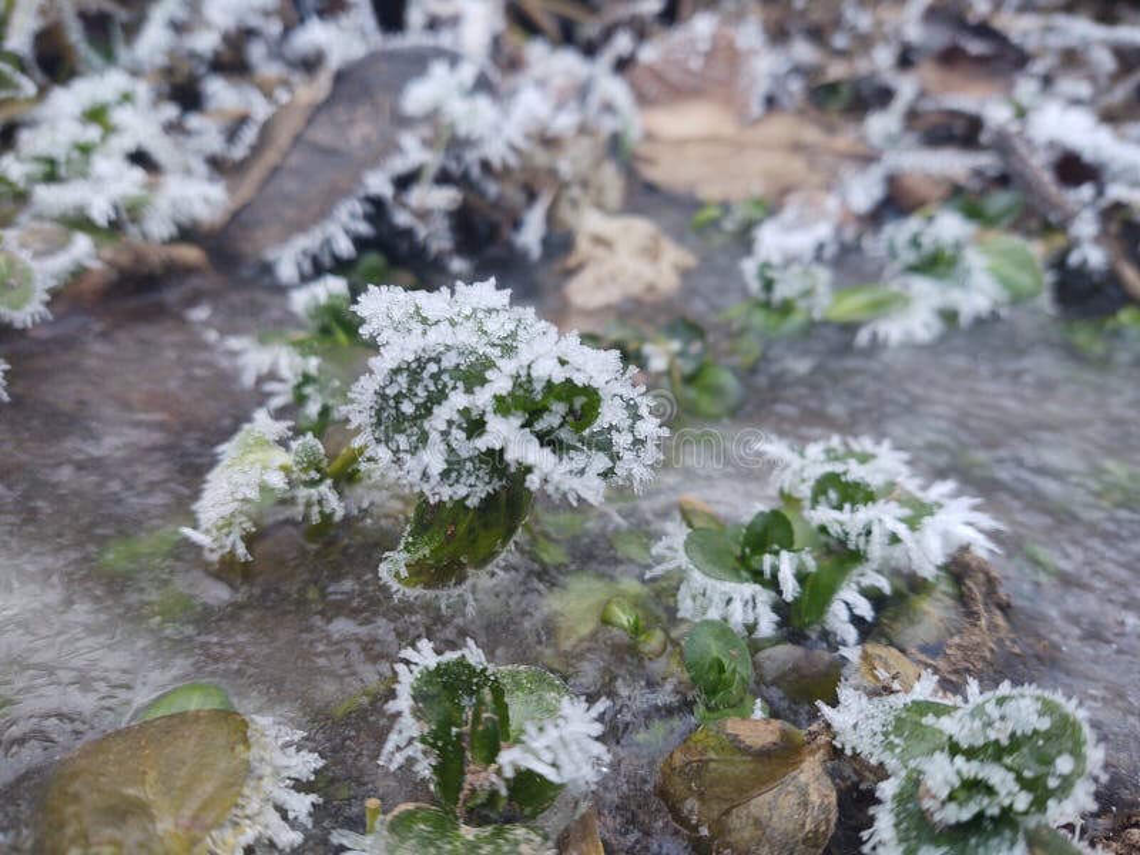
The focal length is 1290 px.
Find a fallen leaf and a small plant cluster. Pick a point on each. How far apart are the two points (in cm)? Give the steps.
Fallen leaf: at (740, 153), depth: about 35.8 cm
Small plant cluster: at (433, 423), depth: about 14.8 cm
Offset in the image plane: about 9.8 cm
Depth offset = 35.8 - 14.8 = 21.0 cm
Total distance = sqrt(offset in the image plane^2 + depth offset^2) = sqrt(9.8^2 + 21.0^2) = 23.2 cm
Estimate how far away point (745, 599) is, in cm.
17.7
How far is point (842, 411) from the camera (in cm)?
25.3
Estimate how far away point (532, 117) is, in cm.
31.5
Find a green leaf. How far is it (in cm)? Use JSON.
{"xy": [455, 720], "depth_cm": 14.6}
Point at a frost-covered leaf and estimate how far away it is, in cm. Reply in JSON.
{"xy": [495, 401], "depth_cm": 14.8}
